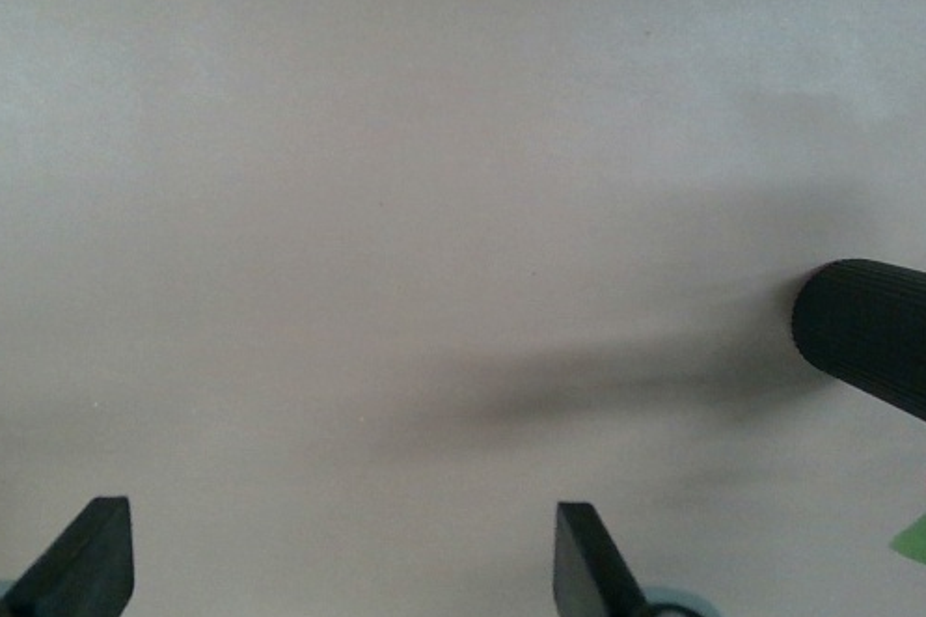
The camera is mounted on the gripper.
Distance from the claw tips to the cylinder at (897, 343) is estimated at 0.445 m.
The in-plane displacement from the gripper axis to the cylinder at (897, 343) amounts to 0.335 m to the right and 0.032 m down.
